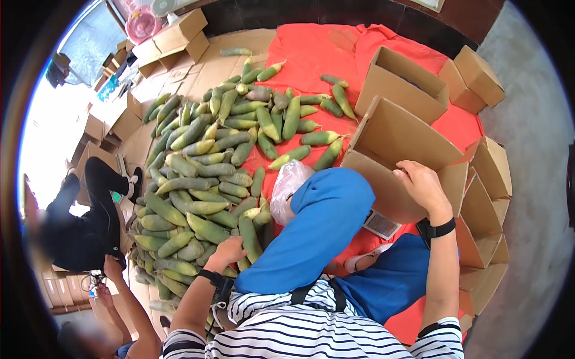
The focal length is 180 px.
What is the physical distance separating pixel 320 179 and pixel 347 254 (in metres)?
0.490

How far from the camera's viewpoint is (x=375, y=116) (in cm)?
49.7

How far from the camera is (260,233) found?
2.334 ft

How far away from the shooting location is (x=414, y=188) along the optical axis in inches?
12.47

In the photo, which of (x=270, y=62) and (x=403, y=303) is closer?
(x=403, y=303)

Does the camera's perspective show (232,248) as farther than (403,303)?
Yes

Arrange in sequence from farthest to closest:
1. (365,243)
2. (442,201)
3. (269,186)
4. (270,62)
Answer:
(270,62), (269,186), (365,243), (442,201)

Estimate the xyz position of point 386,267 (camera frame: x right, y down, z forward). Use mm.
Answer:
(218, 206, 398)

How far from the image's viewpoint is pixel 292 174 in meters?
0.691

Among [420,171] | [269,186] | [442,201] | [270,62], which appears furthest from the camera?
[270,62]

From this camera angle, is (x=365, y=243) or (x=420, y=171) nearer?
(x=420, y=171)

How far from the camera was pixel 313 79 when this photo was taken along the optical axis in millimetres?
905

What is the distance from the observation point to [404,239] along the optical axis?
19.19 inches

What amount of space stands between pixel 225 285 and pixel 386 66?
1005 mm

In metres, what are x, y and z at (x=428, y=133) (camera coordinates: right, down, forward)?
(0.367, -0.151, 0.420)

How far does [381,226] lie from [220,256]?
0.589 meters

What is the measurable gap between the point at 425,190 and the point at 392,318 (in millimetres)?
819

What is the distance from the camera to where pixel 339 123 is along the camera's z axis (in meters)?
0.846

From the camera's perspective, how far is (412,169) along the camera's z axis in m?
0.329

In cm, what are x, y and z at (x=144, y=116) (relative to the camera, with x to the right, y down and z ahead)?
(-116.2, -52.5, 91.9)

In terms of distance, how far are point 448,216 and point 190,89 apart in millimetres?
1454

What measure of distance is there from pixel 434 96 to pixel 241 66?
1.154 metres

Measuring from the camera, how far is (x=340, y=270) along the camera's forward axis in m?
0.694
